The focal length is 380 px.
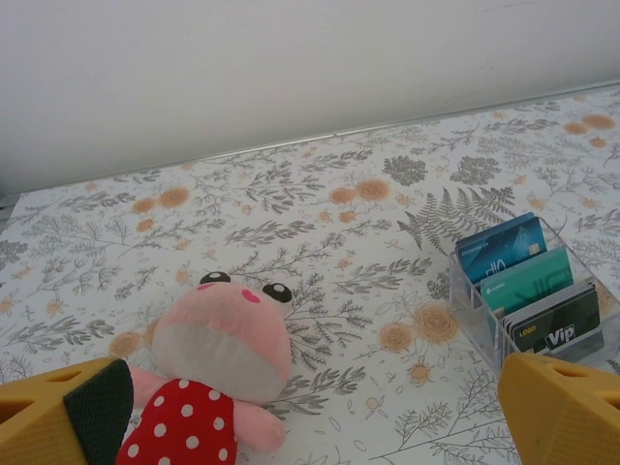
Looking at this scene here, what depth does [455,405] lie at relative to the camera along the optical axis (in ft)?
1.014

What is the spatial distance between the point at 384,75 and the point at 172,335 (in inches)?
19.25

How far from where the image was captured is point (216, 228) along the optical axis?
0.468 metres

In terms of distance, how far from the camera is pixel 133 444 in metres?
0.251

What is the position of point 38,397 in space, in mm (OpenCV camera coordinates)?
(-50, 31, 71)

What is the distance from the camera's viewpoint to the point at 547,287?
0.324 m

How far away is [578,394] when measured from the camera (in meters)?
0.068

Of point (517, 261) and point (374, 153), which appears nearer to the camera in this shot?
point (517, 261)

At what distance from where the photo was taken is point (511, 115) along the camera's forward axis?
0.576m

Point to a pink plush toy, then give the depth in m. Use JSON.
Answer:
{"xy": [218, 354], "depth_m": 0.275}

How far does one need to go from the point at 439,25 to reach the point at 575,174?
0.909 ft

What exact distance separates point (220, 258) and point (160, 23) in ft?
1.010

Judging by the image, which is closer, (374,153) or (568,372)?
(568,372)

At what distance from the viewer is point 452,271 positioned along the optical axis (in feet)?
1.101

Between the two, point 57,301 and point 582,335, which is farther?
point 57,301

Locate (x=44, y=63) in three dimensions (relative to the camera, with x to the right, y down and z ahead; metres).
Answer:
(-0.338, -0.219, 0.487)

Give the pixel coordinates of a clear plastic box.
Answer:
(528, 286)

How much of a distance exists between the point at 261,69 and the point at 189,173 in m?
0.181

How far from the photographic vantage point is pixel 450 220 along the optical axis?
17.46 inches
